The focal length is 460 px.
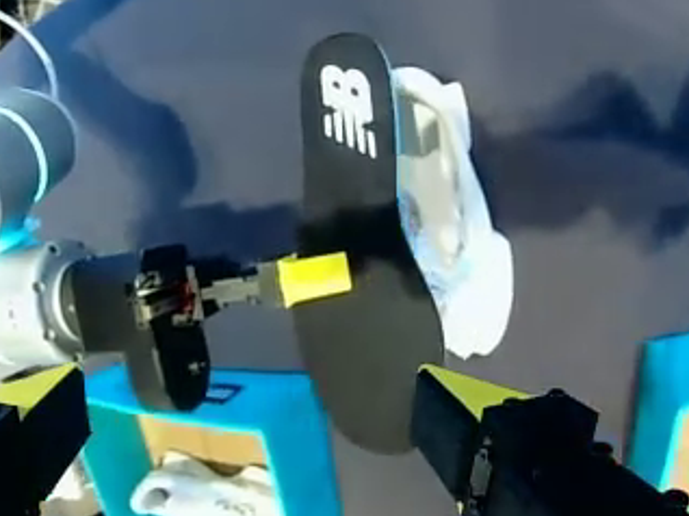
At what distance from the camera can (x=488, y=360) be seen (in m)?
0.501

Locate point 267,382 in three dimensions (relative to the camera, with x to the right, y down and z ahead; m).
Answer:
(-0.094, 0.162, 0.571)

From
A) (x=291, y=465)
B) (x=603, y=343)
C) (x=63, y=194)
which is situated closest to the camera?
(x=603, y=343)

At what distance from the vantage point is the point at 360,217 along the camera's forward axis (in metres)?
0.262

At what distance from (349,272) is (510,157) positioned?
270 millimetres

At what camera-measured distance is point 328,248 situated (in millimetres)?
270

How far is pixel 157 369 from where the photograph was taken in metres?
0.258

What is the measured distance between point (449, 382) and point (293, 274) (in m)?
0.160

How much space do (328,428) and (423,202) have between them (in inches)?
13.69

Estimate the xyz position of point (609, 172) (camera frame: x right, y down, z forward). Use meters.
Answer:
(0.281, -0.077, 0.415)

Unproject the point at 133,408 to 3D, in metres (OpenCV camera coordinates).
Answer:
(-0.259, 0.202, 0.522)

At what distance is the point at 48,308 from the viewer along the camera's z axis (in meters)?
0.264

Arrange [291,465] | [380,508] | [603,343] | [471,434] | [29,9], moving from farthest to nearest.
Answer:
[29,9] → [380,508] → [291,465] → [603,343] → [471,434]

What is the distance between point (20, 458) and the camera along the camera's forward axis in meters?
0.067

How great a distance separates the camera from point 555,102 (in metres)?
0.418

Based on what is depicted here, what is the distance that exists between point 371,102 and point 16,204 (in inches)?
11.28

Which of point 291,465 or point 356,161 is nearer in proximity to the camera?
point 356,161

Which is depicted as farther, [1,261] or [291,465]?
[291,465]

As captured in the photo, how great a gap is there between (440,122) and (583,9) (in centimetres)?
21.8

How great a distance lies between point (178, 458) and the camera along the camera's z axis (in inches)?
26.95

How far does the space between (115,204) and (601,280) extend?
66.4 centimetres

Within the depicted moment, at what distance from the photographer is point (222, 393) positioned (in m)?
0.549

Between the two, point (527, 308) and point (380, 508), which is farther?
point (380, 508)
